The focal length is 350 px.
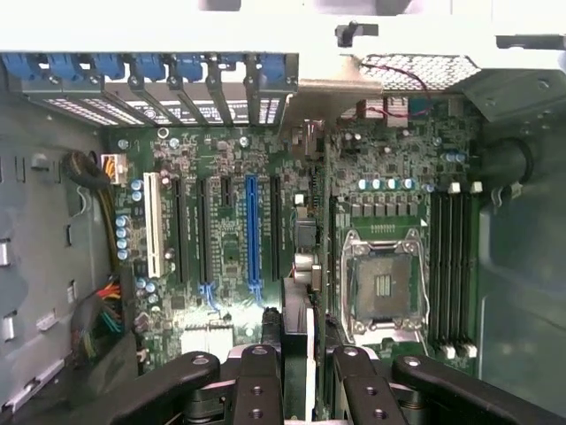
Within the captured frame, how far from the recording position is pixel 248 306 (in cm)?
30.5

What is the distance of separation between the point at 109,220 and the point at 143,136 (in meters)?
0.07

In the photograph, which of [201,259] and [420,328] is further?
[420,328]

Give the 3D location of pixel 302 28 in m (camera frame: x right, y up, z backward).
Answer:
(0.009, 0.079, -0.146)

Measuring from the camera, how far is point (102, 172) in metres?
0.25

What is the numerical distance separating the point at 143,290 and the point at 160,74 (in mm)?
187

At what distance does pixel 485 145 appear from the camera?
0.30 meters

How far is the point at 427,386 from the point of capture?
92mm

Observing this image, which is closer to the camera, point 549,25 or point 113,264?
point 549,25

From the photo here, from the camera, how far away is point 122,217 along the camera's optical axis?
0.29m

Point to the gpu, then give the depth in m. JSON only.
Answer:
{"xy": [302, 327], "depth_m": 0.126}

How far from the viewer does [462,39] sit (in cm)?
15.2

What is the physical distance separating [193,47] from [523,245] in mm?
271

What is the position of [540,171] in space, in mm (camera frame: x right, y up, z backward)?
(185, 32, -246)

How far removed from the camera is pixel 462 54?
0.15 m

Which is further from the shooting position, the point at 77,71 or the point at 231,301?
the point at 231,301

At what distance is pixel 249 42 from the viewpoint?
14.5 cm

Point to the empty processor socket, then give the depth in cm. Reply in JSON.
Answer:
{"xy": [383, 283], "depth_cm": 31.4}

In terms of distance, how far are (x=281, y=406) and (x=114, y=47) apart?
0.478 ft
